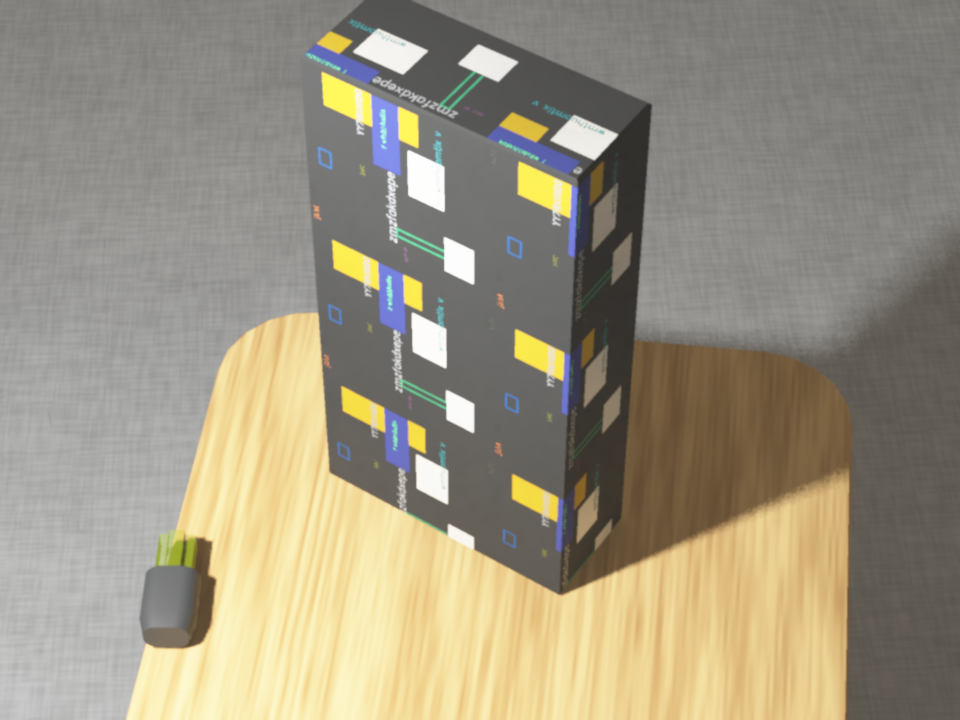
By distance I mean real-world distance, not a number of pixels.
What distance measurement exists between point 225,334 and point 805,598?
43.3 cm

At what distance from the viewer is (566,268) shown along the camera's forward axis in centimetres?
63.8

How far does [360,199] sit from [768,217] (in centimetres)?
51.9

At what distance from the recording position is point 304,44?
1249 millimetres

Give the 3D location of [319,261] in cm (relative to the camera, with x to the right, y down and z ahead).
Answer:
(-4.8, -3.0, 70.4)

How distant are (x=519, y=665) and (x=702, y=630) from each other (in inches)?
2.34

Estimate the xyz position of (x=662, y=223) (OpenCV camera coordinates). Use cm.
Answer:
(9.0, -6.8, 115.7)

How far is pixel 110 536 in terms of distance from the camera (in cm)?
102.3

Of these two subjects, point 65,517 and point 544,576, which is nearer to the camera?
point 544,576

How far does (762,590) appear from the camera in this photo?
748mm

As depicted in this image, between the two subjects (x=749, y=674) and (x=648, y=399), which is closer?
(x=749, y=674)

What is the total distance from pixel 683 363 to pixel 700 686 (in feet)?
0.444

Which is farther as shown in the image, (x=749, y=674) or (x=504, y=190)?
(x=749, y=674)

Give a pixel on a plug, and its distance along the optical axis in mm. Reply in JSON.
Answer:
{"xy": [171, 592], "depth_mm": 730}

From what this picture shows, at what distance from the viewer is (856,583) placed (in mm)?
1007

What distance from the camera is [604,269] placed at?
0.657m

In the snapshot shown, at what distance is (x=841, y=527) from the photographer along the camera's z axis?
76.5 cm

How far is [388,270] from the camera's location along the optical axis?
68.7 centimetres
